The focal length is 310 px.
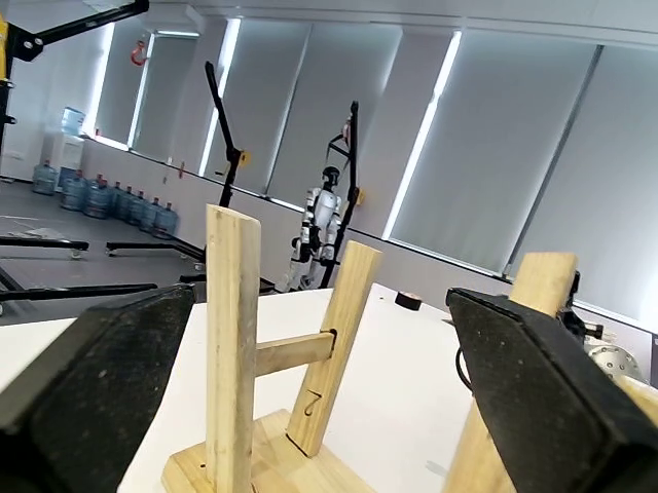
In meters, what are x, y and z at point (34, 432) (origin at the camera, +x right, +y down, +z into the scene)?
(-0.042, 0.023, 0.043)

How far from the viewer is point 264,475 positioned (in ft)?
0.80

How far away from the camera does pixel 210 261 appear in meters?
0.17

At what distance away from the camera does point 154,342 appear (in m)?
0.08

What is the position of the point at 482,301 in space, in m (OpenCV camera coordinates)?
(0.040, 0.008, 0.081)

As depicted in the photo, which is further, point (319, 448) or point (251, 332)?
point (319, 448)

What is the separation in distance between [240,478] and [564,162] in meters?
2.62

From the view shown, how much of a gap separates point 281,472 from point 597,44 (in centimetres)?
294.3

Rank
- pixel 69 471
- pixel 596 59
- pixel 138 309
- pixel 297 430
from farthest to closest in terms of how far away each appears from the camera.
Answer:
pixel 596 59, pixel 297 430, pixel 138 309, pixel 69 471

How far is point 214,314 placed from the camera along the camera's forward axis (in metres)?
0.17

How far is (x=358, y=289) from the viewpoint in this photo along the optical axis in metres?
0.26

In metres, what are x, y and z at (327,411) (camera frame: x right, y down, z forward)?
(-0.001, 0.126, 0.277)

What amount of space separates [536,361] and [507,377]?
0.034 feet

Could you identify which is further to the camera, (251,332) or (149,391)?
(251,332)

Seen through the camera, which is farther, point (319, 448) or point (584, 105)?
point (584, 105)

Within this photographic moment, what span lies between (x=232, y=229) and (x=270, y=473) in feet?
0.68

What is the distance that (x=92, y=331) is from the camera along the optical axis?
0.06 metres

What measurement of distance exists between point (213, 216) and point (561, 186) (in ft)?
8.42

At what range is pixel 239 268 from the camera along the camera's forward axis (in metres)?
0.16

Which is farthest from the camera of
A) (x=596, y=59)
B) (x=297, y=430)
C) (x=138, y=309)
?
(x=596, y=59)

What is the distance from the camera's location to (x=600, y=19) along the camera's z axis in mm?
1755

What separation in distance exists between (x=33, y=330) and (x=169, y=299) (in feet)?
1.49

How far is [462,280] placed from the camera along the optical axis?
236.6cm
